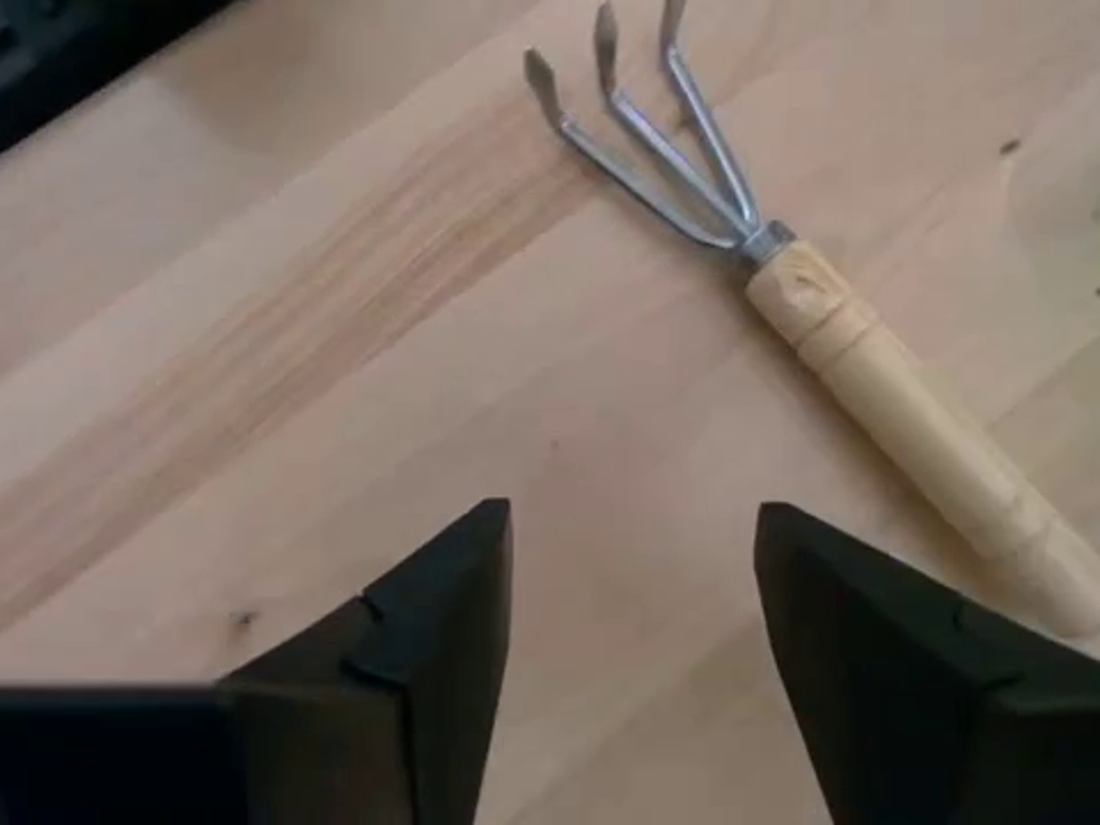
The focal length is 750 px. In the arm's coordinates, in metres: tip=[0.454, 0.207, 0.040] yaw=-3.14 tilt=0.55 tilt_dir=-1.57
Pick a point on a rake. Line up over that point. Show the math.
Rake: at (830, 301)
Going straight down, the gripper lands at: (625, 544)
Offset right in the picture ≈ 0.041 m
Offset up in the picture ≈ 0.048 m
Picture right, in the arm's axes = (cos(yaw), sin(yaw)) = (cos(-3.14), sin(-3.14)) = (-1.000, -0.002)
Picture up, in the arm's axes = (-sin(yaw), cos(yaw)) = (0.002, -1.000)
Move = offset right * picture right + offset up * picture up = 0.041 * (-1.000, -0.002) + 0.048 * (0.002, -1.000) = (-0.041, -0.048) m
Goal = tip + move = (0.454, 0.207) + (-0.041, -0.048) = (0.413, 0.159) m
Length of the move = sqrt((-0.041)^2 + (-0.048)^2) = 0.063 m
Lined up before the move (within 0.02 m)? 0.063 >= 0.02, so no
